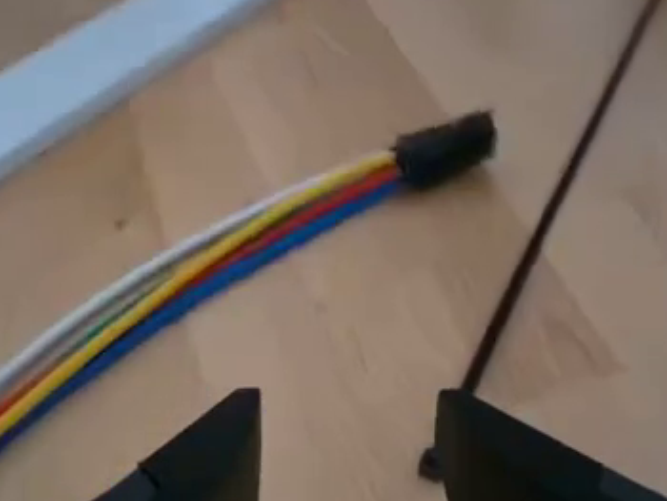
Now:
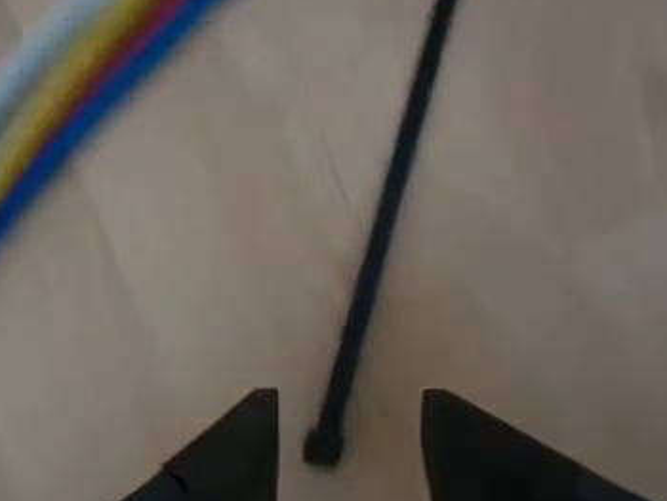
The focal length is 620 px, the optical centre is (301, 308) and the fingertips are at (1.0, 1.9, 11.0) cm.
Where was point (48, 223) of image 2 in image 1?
[149, 366]
